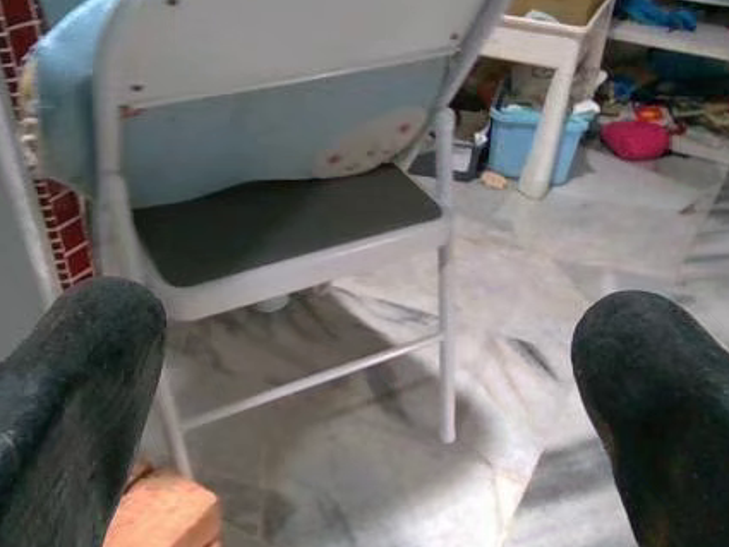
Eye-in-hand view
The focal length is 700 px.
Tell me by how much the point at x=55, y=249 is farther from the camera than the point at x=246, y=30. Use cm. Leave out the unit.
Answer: 41.4
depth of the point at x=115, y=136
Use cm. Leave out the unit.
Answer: 63.9
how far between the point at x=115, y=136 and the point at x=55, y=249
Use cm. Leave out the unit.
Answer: 45.7
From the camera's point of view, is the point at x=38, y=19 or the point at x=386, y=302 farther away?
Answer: point at x=386, y=302
